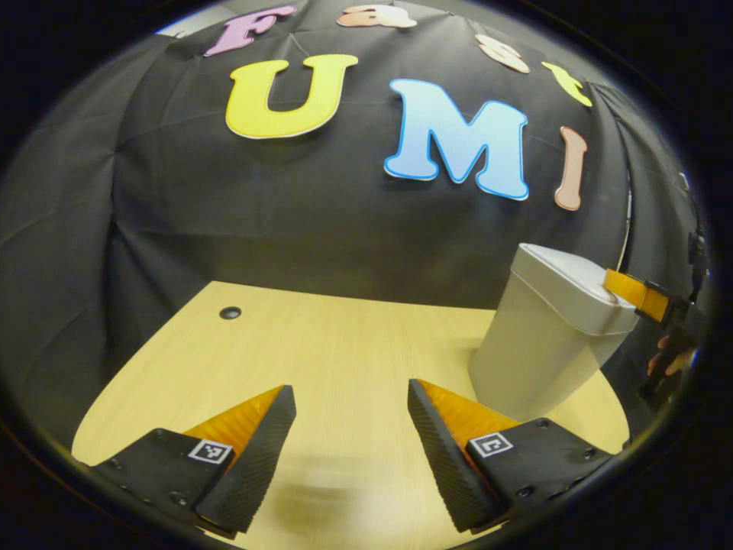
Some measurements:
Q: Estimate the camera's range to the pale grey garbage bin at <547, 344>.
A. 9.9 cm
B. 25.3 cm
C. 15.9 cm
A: B. 25.3 cm
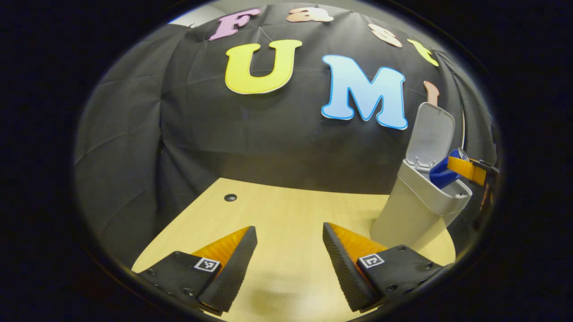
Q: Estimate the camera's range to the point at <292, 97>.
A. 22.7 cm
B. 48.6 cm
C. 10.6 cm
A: B. 48.6 cm
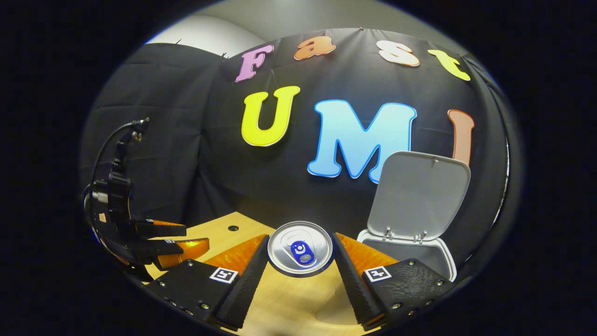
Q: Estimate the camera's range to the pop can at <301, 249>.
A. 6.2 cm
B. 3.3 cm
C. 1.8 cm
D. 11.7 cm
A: D. 11.7 cm
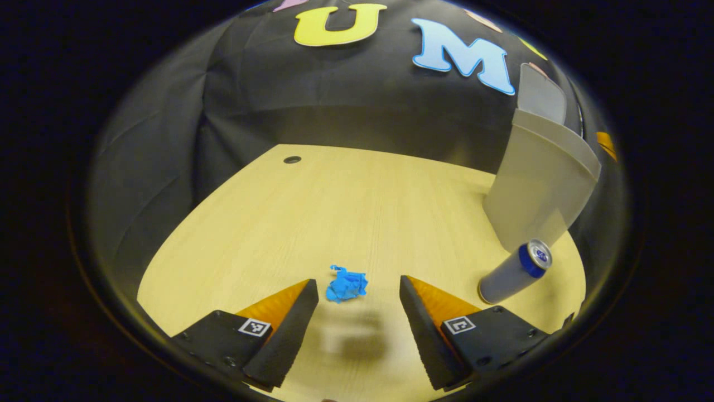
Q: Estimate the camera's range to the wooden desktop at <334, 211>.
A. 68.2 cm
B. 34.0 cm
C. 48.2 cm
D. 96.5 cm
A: B. 34.0 cm
